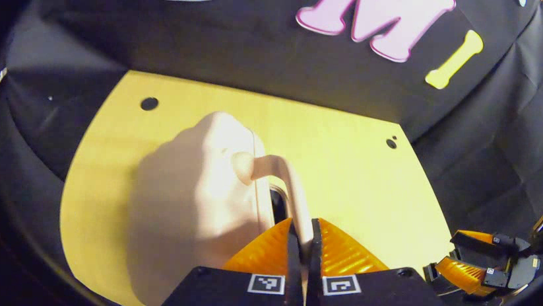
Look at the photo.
Identify whichever of pixel (147, 63) and pixel (419, 18) lies farther from the camera.
Answer:
Pixel (147, 63)
Identify whichever of pixel (423, 128) and pixel (161, 80) lies farther from the camera.
Answer:
Pixel (423, 128)
Identify whichever of pixel (295, 76) and pixel (174, 36) lies farther from the camera.
Answer:
Pixel (295, 76)
Tell me the distance between pixel (174, 36) and pixel (419, 18). Answer in centimetres. Roughly is fine.
Answer:
Roughly 61 cm
How far does the camera sit from pixel (270, 260) (centimetres)? Roughly is fine.
Answer:
Roughly 9 cm
dist pixel (270, 260) to pixel (423, 128) (centimetres)? Roughly is fine.
Answer:
Roughly 101 cm
Find the real distance, not the image one, between pixel (147, 63) and pixel (295, 76). Answer in centimetres. Roughly is fine.
Answer:
Roughly 44 cm
